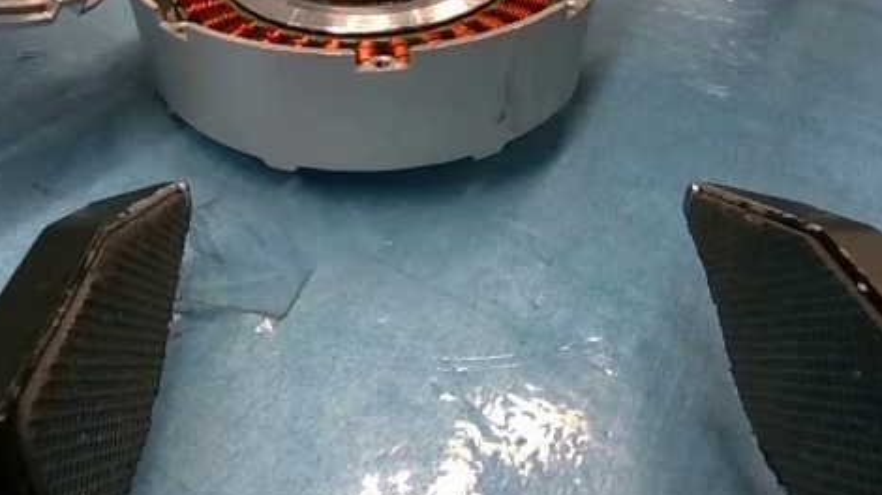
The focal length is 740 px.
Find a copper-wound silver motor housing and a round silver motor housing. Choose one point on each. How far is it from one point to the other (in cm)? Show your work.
Copper-wound silver motor housing: pixel (336, 104), depth ≈ 12.0 cm
Round silver motor housing: pixel (291, 107), depth ≈ 12.2 cm
Gap across the image ≈ 0.8 cm
Depth gap = 12.2 - 12.0 = 0.2 cm
Distance = sqrt(gap across the image^2 + depth gap^2) = sqrt(0.8^2 + 0.2^2) = 0.8 cm
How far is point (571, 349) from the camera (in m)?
0.11
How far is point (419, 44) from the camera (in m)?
0.12
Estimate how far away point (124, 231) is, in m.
0.08
